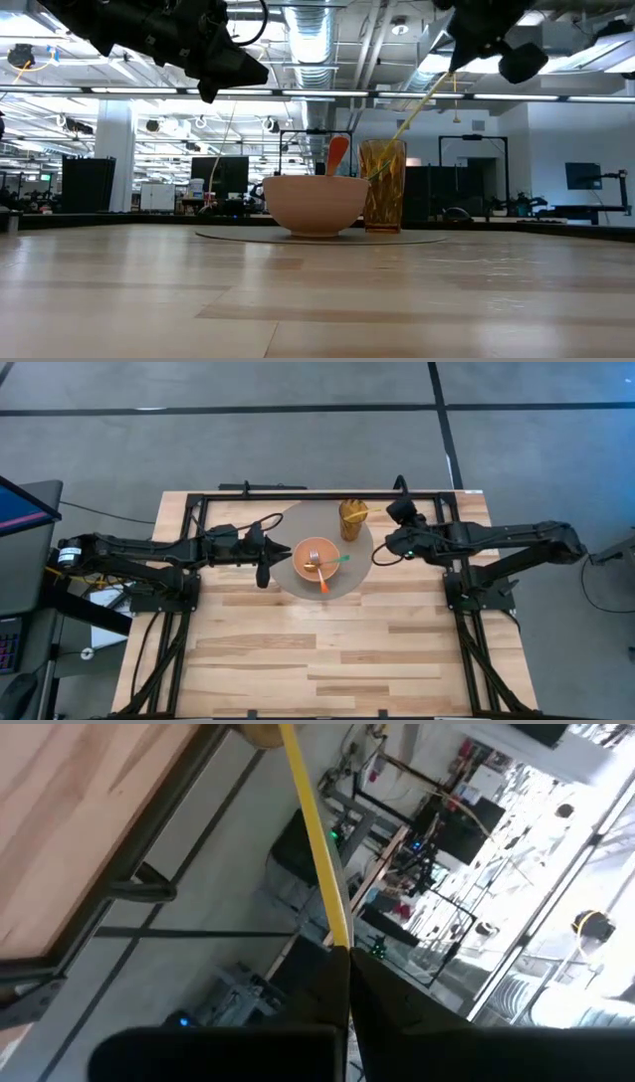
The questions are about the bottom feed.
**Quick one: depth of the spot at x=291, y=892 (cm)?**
Around 302.3 centimetres.

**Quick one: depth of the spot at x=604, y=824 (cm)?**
Around 324.9 centimetres.

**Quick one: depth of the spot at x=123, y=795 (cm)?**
Around 31.5 centimetres.

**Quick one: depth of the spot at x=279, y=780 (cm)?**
Around 223.6 centimetres.

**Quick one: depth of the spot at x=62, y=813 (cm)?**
Around 27.5 centimetres.

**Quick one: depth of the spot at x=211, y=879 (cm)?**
Around 216.3 centimetres.

